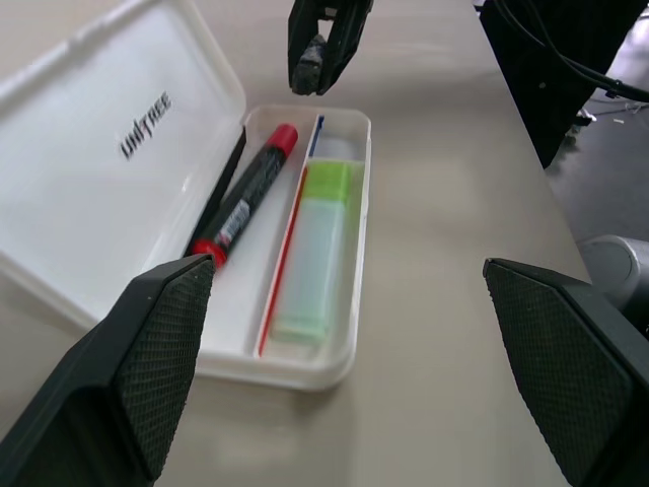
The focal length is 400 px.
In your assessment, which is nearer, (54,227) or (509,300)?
(509,300)

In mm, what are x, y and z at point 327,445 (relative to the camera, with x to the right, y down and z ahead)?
(1, 77, 152)

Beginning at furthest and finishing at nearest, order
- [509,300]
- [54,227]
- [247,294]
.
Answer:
[247,294], [54,227], [509,300]

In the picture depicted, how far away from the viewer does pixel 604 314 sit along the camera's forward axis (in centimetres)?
6.9

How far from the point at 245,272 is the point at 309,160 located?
8.3cm

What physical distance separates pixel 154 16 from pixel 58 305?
160 millimetres

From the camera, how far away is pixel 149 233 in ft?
0.623

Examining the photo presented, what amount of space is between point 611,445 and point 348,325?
0.420 feet

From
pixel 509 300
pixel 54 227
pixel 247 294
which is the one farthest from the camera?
pixel 247 294

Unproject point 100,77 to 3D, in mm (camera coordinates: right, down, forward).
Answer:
(-98, -74, 175)

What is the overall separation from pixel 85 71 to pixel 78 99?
0.014m

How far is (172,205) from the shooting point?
8.19 inches

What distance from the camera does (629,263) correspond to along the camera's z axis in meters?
0.336

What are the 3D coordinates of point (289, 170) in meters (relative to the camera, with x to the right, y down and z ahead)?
(-0.022, -0.048, 0.261)

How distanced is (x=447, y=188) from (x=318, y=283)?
0.115 metres

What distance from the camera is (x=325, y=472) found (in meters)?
0.146

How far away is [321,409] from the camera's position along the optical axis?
161 millimetres

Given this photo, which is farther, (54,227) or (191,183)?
(191,183)

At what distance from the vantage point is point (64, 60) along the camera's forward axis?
0.514ft

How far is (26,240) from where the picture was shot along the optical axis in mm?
134

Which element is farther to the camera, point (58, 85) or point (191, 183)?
point (191, 183)

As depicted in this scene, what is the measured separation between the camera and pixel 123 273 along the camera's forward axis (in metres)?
0.170

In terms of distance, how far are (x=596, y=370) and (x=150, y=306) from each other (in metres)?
0.075
